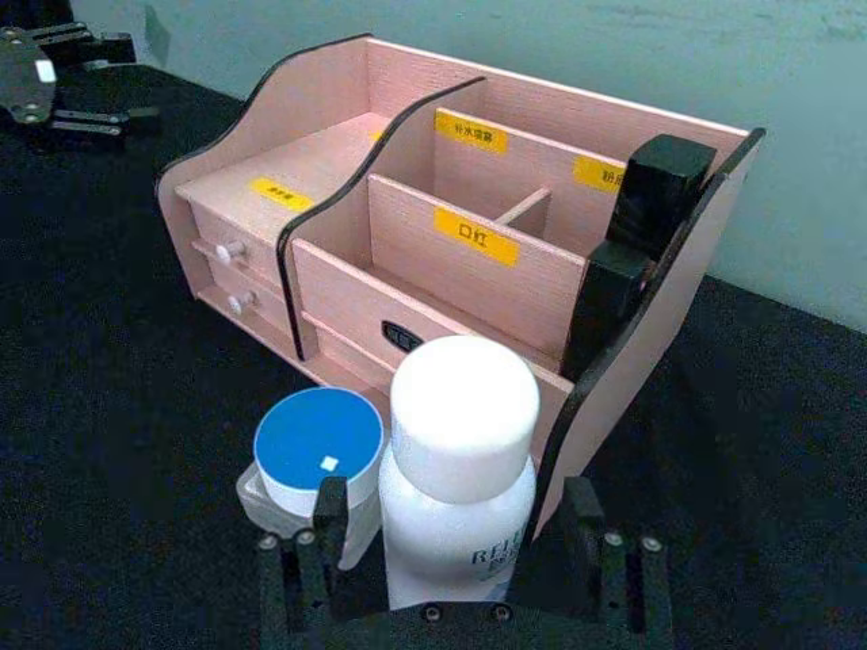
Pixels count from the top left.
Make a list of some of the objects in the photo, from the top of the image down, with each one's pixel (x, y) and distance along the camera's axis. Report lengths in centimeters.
pink wooden desk organizer: [365, 182], 29.2 cm
jar with blue lid: [310, 436], 22.2 cm

